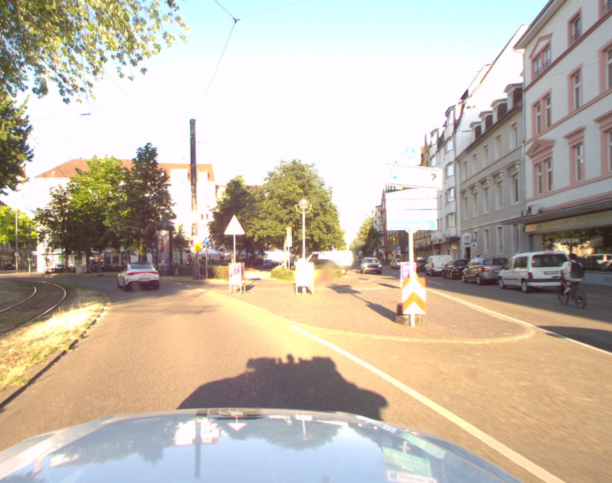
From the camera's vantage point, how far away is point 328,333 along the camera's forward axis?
8.12 m

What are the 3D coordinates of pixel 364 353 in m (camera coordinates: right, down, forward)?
(0.82, 1.74, 6.50)

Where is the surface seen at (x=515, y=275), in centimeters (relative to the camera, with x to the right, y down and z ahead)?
(923, 163, 2090)

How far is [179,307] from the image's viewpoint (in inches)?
490

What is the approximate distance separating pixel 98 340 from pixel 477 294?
1652 centimetres

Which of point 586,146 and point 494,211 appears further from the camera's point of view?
point 494,211

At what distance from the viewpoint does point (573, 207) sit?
22151 millimetres

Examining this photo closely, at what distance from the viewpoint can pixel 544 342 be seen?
8.14 m

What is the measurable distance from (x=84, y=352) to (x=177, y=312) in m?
5.24

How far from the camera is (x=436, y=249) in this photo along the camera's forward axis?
5481 cm

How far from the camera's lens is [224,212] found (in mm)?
39323

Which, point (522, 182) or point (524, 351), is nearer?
point (524, 351)

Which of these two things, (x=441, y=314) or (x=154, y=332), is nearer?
(x=154, y=332)

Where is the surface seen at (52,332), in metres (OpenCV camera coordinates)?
(-5.45, 1.94, 7.62)

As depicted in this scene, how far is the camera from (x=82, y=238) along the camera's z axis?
41.1 meters

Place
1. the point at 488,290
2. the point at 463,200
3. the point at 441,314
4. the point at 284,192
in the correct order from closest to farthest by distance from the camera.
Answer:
1. the point at 441,314
2. the point at 488,290
3. the point at 284,192
4. the point at 463,200

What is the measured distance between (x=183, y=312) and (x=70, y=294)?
10.4m

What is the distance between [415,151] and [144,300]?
36.5 feet

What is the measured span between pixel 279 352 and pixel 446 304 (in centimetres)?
883

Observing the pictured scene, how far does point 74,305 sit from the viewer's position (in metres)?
13.0

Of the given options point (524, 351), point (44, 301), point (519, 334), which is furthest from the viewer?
point (44, 301)

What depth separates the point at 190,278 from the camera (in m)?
26.8

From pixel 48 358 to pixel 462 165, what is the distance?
45733mm
